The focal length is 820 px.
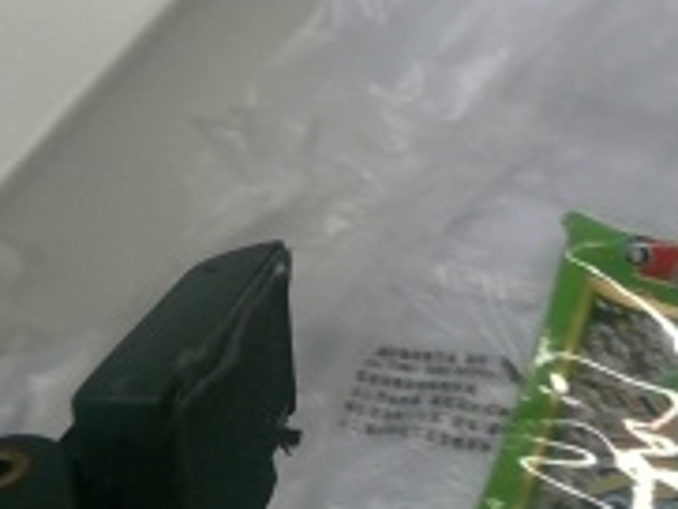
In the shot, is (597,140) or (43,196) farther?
(597,140)

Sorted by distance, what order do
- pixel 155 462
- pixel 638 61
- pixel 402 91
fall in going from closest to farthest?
pixel 155 462 < pixel 638 61 < pixel 402 91

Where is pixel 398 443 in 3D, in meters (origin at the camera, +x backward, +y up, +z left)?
(-0.227, -0.053, -0.017)

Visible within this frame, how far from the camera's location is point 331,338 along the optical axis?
251 millimetres

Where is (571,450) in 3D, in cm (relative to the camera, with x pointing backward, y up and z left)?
(-19.0, -4.7, -5.6)

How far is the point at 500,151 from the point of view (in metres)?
0.261

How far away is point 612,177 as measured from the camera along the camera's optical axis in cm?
25.4

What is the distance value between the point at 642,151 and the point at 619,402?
3.89 inches

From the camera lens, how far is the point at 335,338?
251mm

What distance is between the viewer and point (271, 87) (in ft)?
0.774

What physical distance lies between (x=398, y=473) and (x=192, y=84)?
0.135 meters

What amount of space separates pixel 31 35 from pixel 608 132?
0.878 ft

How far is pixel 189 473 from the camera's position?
0.073 metres

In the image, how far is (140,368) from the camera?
0.247 ft

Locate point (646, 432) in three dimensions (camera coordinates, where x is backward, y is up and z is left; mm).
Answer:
(-187, -43, -74)

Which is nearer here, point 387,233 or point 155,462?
point 155,462

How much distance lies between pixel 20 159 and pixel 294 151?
7.8cm

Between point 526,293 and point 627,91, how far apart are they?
0.233 feet

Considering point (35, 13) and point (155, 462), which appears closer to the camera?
point (155, 462)

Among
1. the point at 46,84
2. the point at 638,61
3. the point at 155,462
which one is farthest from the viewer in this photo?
the point at 46,84

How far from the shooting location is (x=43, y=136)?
22.3 centimetres

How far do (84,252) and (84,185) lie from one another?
0.072 feet

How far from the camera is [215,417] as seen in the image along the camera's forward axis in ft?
0.255
